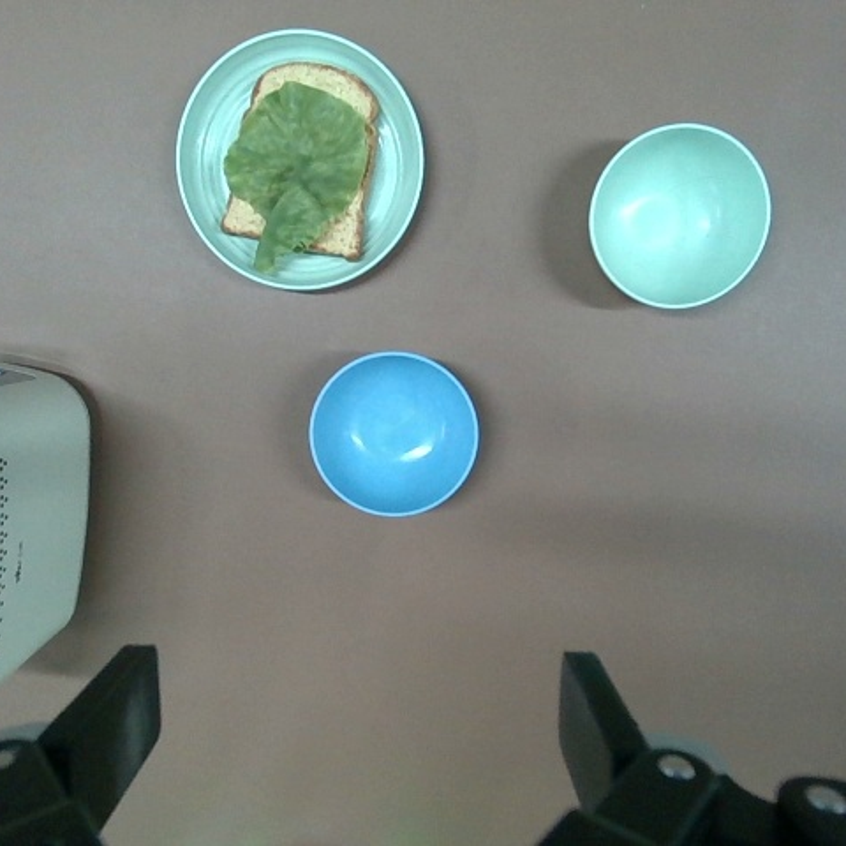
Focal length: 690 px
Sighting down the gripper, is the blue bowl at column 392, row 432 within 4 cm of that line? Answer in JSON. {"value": true}
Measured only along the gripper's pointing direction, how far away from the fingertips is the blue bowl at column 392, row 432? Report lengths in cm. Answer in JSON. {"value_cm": 43.7}
